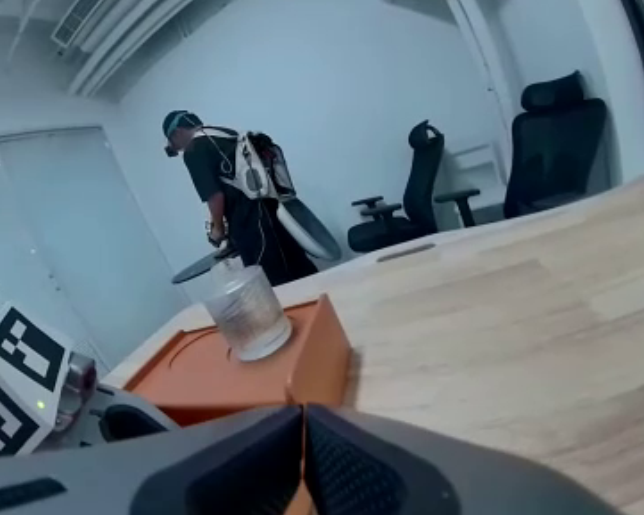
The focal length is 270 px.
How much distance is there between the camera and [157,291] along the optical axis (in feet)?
7.431

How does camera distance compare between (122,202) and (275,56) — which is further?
(122,202)

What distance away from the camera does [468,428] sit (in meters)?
0.172

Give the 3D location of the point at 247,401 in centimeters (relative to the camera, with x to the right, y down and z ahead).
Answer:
(-5.8, 11.3, 18.9)

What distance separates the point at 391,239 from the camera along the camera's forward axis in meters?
1.631

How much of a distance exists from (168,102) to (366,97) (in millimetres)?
1716

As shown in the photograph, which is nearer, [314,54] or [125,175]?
[314,54]

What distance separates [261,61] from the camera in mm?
1816

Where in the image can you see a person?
(220, 202)

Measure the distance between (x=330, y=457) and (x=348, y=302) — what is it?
0.368 meters

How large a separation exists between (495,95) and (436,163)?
21.60 inches

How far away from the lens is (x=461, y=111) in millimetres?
1672

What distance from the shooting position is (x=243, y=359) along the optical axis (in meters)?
0.250

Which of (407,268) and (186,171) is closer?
(407,268)

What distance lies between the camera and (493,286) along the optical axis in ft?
1.056

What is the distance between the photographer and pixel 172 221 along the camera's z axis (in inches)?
92.57

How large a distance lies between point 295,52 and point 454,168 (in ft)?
4.744

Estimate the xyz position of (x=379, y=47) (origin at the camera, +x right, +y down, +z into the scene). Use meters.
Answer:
(0.423, -1.494, 1.646)
